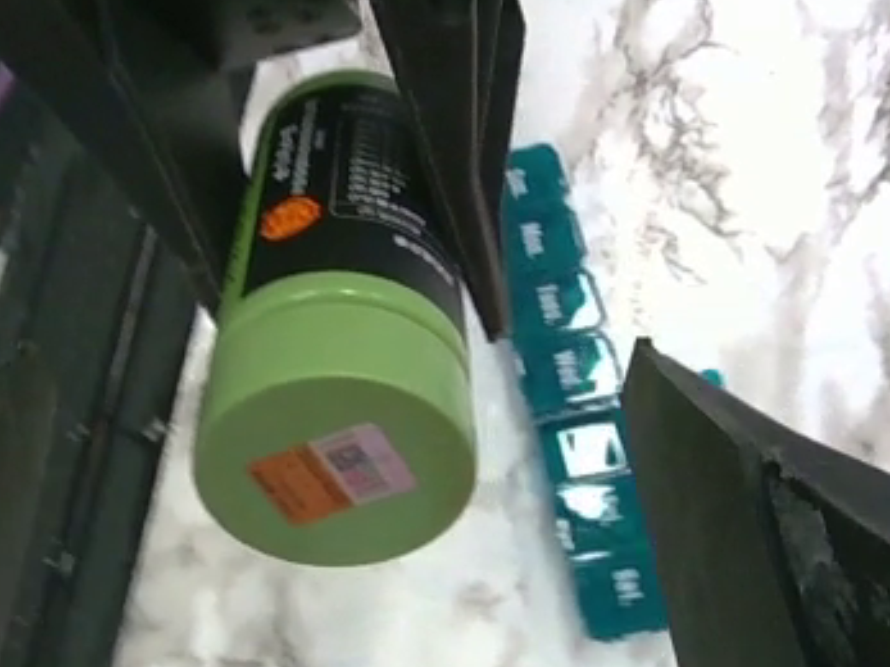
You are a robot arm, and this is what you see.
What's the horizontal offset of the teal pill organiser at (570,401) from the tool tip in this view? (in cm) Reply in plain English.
Measured left/right from the fingertips, the teal pill organiser at (570,401) sits 8.4 cm to the right.
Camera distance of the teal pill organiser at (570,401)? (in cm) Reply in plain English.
The camera sees the teal pill organiser at (570,401) at a depth of 40.0 cm.
